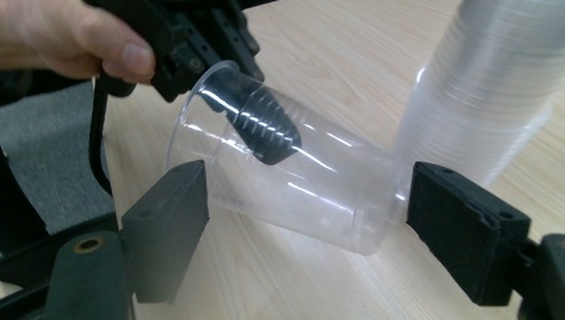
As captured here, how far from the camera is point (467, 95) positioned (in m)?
0.146

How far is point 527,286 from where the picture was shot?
63 millimetres

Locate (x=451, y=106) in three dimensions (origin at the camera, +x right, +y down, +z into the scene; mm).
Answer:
(91, -29, 154)

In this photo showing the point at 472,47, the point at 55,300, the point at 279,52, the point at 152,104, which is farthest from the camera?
the point at 279,52

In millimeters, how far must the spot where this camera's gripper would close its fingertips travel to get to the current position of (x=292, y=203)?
24

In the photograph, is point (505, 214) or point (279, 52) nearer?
point (505, 214)

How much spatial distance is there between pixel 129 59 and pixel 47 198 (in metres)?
1.246

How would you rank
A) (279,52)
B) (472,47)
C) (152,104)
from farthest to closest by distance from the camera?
(279,52), (152,104), (472,47)

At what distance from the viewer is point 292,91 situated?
12.94 inches

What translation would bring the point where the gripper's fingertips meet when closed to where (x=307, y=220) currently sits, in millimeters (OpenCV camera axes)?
(3, 22, 22)

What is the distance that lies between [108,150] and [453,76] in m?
0.295

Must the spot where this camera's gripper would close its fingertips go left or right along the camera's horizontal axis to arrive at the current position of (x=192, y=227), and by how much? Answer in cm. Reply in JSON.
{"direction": "left", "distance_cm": 3.4}

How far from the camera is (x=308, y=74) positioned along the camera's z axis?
350 millimetres

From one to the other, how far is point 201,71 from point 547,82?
0.534 ft

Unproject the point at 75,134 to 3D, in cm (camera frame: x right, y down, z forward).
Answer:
(-92.3, -11.4, 128.3)

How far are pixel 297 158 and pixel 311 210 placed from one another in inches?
0.97

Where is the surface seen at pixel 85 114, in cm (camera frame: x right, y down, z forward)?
(-93.5, -21.8, 137.1)

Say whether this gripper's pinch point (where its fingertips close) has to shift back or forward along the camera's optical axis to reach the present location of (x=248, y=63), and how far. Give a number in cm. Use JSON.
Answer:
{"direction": "forward", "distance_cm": 5.4}

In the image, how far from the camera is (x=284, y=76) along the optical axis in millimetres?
349

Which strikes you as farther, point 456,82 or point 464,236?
point 456,82

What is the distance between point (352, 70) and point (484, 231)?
0.311 m

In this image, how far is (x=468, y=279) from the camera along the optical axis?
74 millimetres

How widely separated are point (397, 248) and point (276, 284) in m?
0.088

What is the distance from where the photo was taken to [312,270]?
0.645 ft

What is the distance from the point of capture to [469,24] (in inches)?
5.36

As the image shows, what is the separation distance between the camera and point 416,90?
18.0cm
